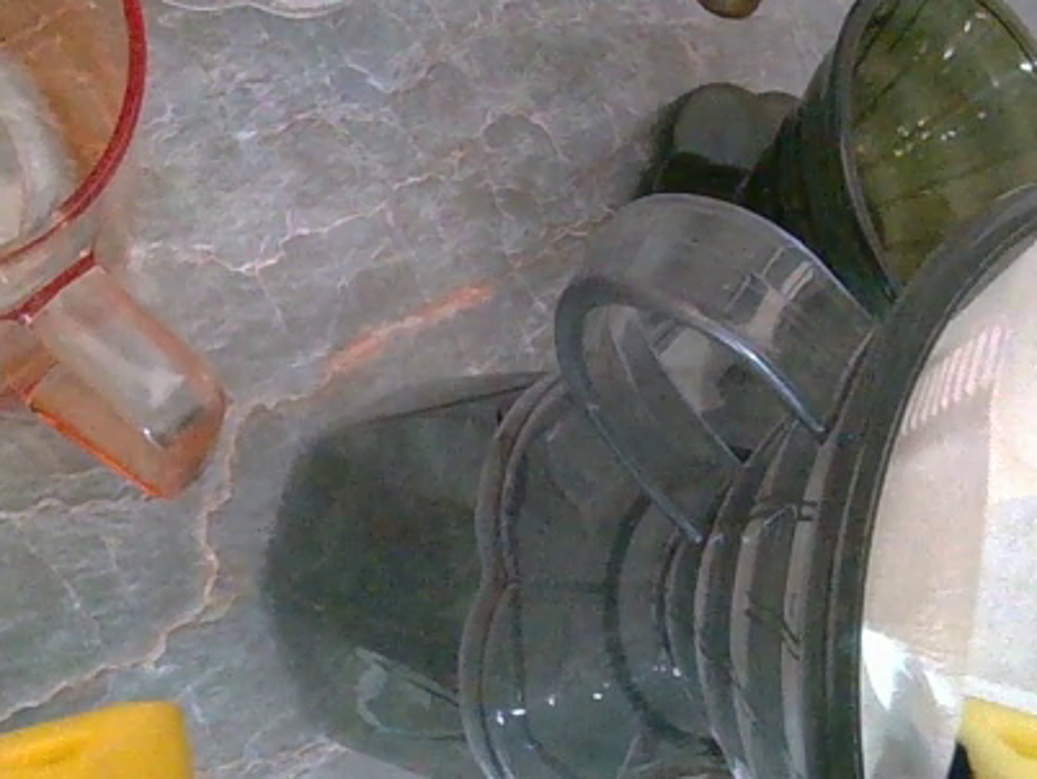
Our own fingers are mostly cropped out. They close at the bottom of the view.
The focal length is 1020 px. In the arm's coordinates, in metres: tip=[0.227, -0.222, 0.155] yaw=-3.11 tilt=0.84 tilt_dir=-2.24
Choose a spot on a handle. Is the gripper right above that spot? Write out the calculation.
Handle: at (132, 380)
Going straight down, the gripper lands at: (137, 636)
Gap right in the image ≈ -0.020 m
Gap up in the image ≈ 0.044 m
Image right, in the arm's axes = (cos(yaw), sin(yaw)) = (cos(-3.11), sin(-3.11)) = (-1.000, -0.032)
Image up, in the arm's axes = (-sin(yaw), cos(yaw)) = (0.032, -1.000)
Move = gap right × image right + gap up × image up = -0.020 × (-1.000, -0.032) + 0.044 × (0.032, -1.000) = (0.021, -0.043) m
New position = tip + move = (0.227, -0.222) + (0.021, -0.043) = (0.248, -0.265) m
Length of the move = √(0.021² + (-0.043)²) = 0.048 m
Lined up (within 0.02 m)? 0.048 ≥ 0.02, so no
